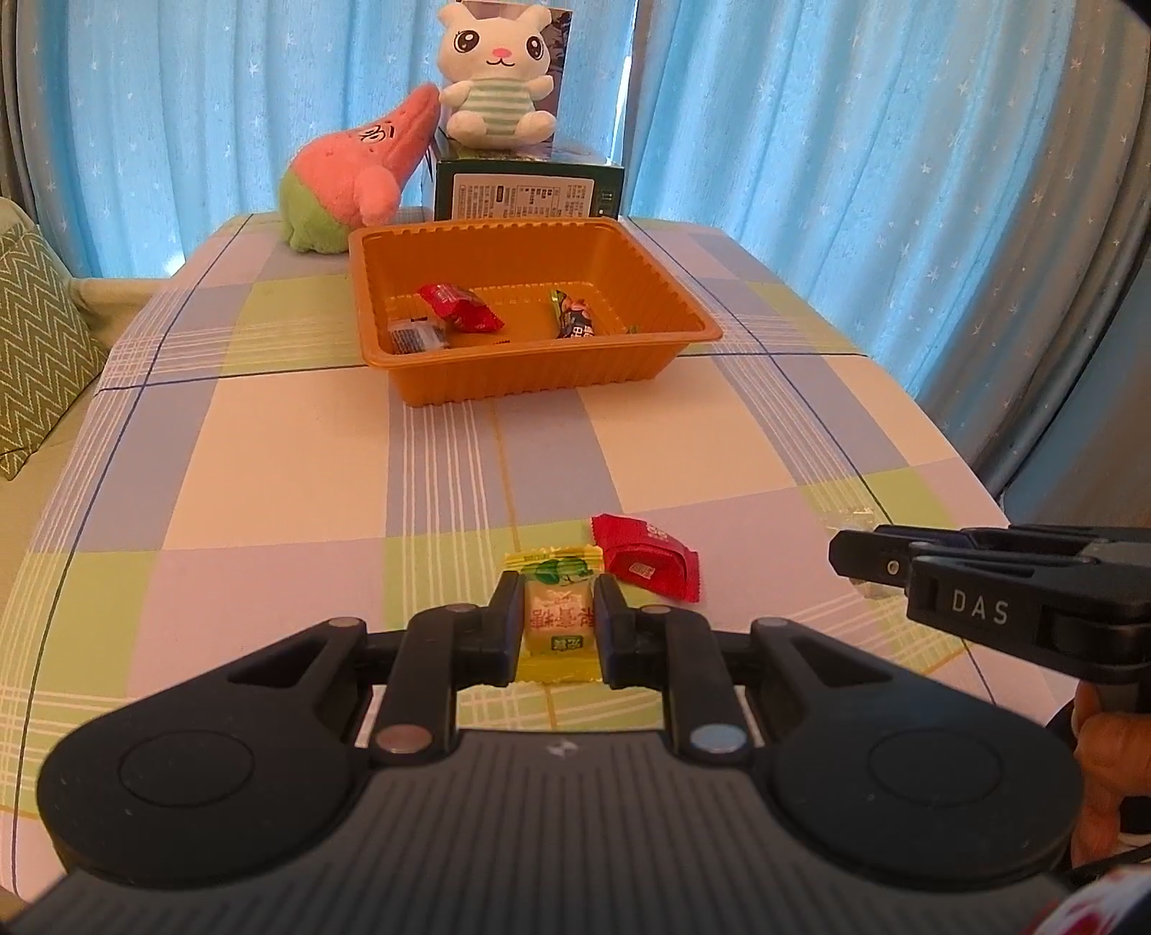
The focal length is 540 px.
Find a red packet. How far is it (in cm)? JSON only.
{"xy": [641, 553], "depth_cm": 28.2}
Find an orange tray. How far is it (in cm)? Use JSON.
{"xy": [513, 264], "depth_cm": 50.0}
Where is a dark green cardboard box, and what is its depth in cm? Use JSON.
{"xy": [549, 180], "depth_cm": 50.7}
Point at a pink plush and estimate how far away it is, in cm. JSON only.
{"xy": [345, 180], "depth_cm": 49.2}
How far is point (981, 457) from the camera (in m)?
1.049
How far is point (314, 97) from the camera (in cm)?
66.5
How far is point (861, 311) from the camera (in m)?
0.936
